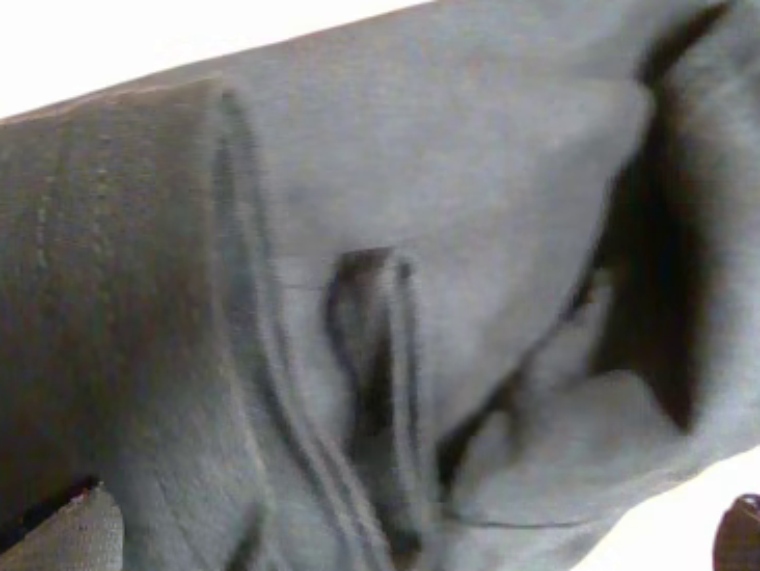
the dark cloth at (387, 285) depth estimate ... 15 cm
